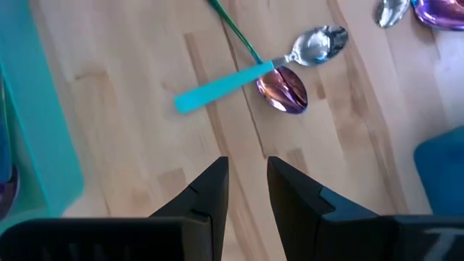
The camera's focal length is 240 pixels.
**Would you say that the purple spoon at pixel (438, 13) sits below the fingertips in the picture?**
no

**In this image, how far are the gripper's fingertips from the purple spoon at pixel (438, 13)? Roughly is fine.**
12 inches

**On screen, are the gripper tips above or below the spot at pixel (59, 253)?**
above

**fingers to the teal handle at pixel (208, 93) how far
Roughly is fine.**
6 inches

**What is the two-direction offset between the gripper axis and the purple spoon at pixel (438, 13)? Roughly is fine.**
8 inches to the right, 3 inches up

